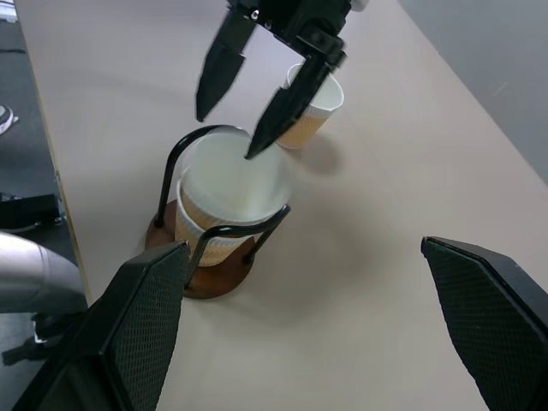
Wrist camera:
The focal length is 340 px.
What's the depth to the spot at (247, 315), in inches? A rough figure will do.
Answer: 12 inches
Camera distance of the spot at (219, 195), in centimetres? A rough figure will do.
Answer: 23 centimetres
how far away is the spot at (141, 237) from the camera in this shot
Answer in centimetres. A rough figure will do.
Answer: 31 centimetres
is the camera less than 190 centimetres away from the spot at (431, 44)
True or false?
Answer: true
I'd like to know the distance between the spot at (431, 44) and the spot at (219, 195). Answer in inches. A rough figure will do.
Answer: 31 inches
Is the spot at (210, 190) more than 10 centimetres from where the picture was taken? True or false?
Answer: true
